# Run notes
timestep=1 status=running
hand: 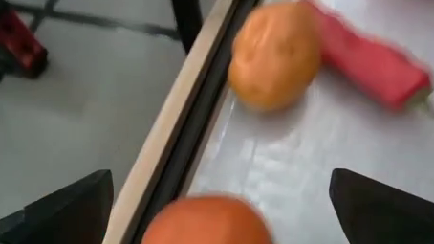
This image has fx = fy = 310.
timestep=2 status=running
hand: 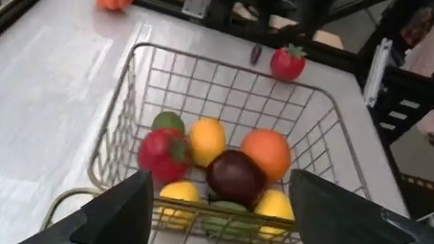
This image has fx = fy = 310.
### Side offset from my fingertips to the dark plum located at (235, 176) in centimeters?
right by 4.1 centimetres

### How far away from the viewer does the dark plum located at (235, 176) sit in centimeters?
38.0 centimetres

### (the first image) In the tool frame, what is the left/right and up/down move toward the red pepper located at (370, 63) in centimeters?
right by 11.9 centimetres, up by 2.5 centimetres

